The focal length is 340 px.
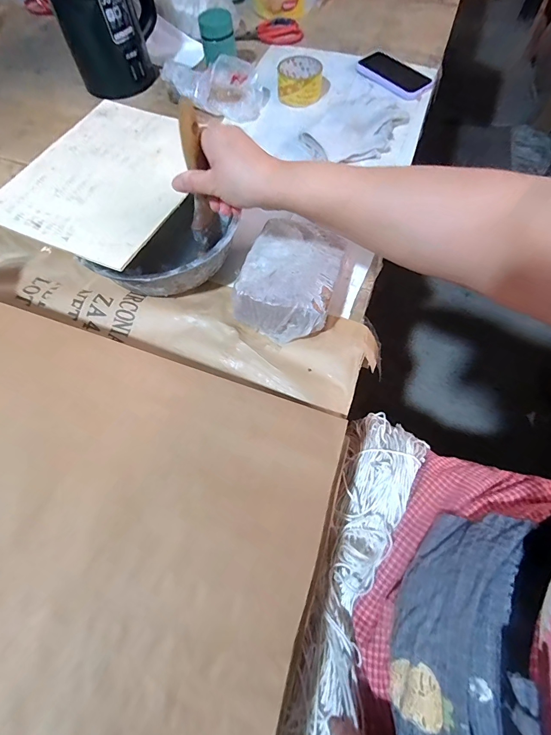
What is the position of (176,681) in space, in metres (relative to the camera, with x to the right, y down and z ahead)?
(-0.076, 0.239, 0.263)

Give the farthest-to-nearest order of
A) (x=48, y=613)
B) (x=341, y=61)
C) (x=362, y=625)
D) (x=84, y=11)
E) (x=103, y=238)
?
(x=341, y=61)
(x=84, y=11)
(x=103, y=238)
(x=362, y=625)
(x=48, y=613)

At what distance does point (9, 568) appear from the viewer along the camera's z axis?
0.888 feet

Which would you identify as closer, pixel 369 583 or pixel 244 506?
pixel 244 506

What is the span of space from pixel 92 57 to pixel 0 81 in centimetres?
27.1

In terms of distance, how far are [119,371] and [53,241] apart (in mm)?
199

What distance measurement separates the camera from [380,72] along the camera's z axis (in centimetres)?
70.2

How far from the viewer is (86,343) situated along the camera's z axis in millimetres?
358

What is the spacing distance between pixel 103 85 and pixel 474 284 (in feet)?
2.717

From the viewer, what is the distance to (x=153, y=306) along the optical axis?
0.456 metres

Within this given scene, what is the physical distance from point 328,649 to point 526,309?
0.402 m

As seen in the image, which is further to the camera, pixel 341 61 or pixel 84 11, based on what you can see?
pixel 341 61

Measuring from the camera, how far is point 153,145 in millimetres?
493

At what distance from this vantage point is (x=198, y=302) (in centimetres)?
46.0

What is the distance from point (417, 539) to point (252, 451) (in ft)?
0.713

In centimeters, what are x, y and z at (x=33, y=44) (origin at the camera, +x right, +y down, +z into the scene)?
(-58.6, -78.0, 82.0)

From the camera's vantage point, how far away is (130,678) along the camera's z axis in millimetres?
258

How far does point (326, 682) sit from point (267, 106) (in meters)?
0.920

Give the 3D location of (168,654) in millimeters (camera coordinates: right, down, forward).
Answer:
(-83, 223, 268)

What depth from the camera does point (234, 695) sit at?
26.7 centimetres

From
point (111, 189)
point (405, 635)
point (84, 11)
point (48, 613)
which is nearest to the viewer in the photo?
point (48, 613)

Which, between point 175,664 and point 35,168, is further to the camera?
point 35,168

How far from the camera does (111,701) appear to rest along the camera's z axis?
9.89 inches
